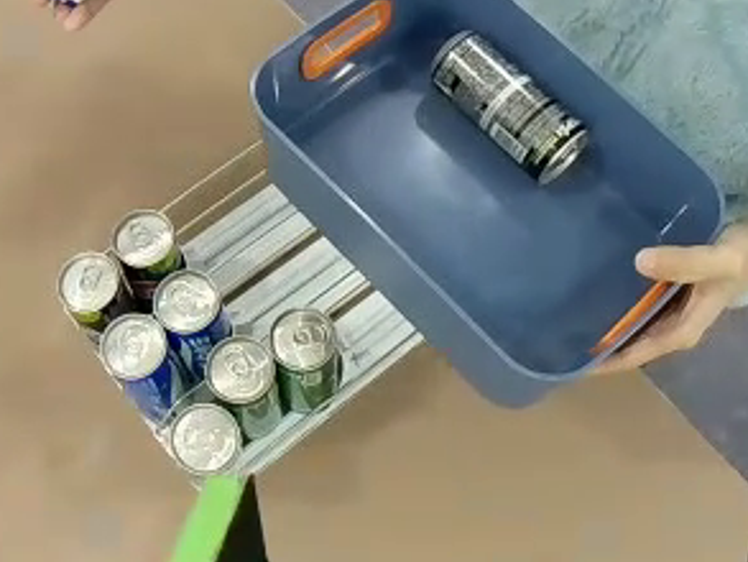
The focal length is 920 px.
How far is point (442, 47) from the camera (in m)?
0.669
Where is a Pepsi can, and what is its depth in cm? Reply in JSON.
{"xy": [190, 307], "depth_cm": 66.7}
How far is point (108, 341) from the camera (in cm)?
64.6
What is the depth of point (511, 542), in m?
0.765
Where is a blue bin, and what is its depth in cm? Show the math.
Pixel: (511, 274)
Edges: (328, 18), (637, 327)
Span in the image = √((637 - 328)² + (327 - 18)²) = 437 px
Physical span ≈ 29.0 cm
Distance from the camera = focal length · physical span / span in the image = 920 · 29.0 / 437 = 61.1 cm
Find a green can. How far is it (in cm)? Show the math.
Pixel: (302, 333)
Edges: (277, 365), (340, 352)
Span in the image = √((340 - 277)² + (365 - 352)²) = 64 px
Physical span ≈ 4.8 cm
Distance from the camera = focal length · physical span / span in the image = 920 · 4.8 / 64 = 69.0 cm
